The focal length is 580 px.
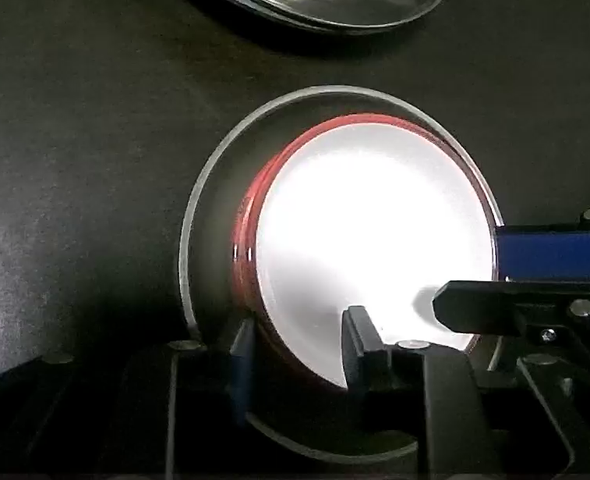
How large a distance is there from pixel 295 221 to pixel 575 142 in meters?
0.237

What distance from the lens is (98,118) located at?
199mm

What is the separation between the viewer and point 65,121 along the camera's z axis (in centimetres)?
19.3

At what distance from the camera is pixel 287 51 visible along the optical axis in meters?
0.239

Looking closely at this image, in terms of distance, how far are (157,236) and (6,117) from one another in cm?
6.9

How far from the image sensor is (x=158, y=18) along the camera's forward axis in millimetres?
215

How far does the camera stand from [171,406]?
81 mm

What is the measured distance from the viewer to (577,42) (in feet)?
1.125

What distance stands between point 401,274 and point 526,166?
0.520 ft

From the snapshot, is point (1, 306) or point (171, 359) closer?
point (171, 359)

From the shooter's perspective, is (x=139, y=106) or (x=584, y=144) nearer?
(x=139, y=106)

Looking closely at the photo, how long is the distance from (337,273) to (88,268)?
85 millimetres

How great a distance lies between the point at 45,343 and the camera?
0.585 feet

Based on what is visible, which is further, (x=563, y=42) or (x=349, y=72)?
(x=563, y=42)

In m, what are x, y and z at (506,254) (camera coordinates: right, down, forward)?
(0.069, 0.006, 0.184)

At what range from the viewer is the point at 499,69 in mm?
298

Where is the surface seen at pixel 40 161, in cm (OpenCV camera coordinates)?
(-8.8, -2.5, 18.7)

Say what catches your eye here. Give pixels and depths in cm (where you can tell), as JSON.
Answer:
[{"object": "black table", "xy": [45, 33], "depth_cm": 19.4}, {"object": "grey metal bowl", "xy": [216, 206]}]
